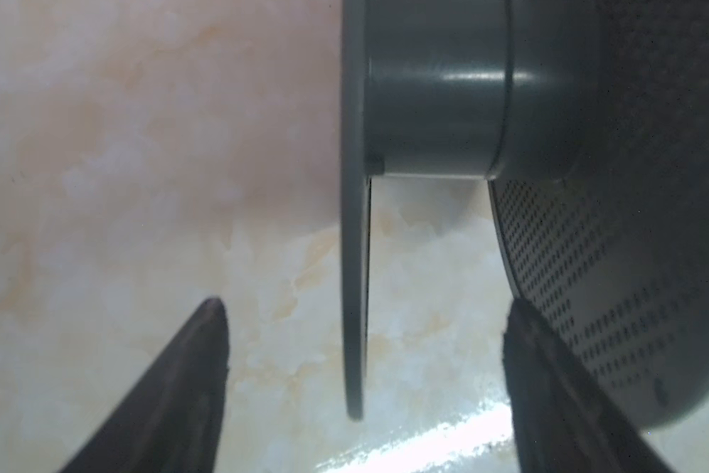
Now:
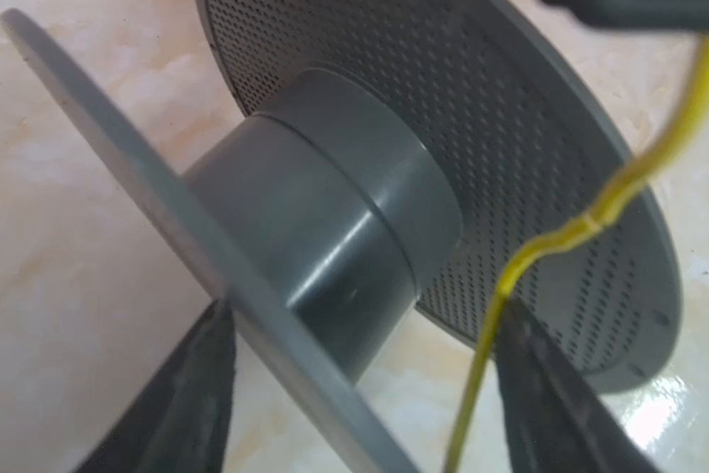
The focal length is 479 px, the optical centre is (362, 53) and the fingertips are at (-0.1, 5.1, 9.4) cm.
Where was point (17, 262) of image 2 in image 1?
[199, 25]
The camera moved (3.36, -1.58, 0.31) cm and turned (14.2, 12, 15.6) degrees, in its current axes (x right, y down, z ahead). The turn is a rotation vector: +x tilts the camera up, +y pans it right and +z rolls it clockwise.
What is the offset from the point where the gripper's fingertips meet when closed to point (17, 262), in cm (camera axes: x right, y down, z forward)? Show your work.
In image 1: (199, 25)
Lens distortion: small
Without the rotation = (199, 25) rotated by (-14.2, -12, -15.6) degrees = (86, 214)
Disparity in x = 86 − 17 = 69 px
Pixels from centre = 86 − 362 = -276 px
Depth = (focal length × move right − pixels from centre × move ahead) ÷ disparity = (479 × 3.36 − (-276) × 0.31) ÷ 69 = (1609.44 − (-85.56)) ÷ 69 = 1695 ÷ 69 = 24.6 cm
Right of the camera ≈ -17.7 cm
Down from the camera ≈ 10.1 cm
Offset = (right, down, depth) − fingertips = (-17.7, 10.1, 24.6) − (-0.1, 5.1, 9.4) = (-17.6, 5.0, 15.2) cm
Between the fingers? no
